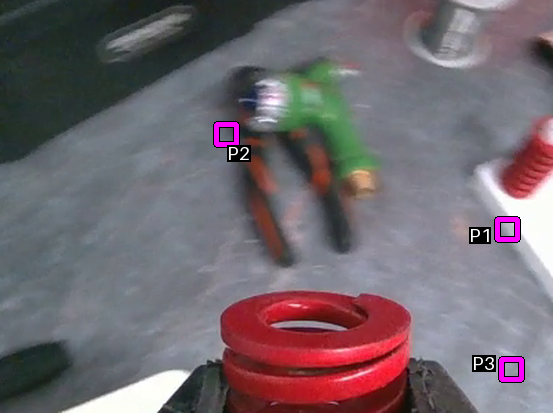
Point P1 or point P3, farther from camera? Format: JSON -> {"result": "point P1"}
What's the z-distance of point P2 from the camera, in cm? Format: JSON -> {"result_cm": 38.7}
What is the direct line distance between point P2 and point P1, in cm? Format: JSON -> {"result_cm": 20.6}
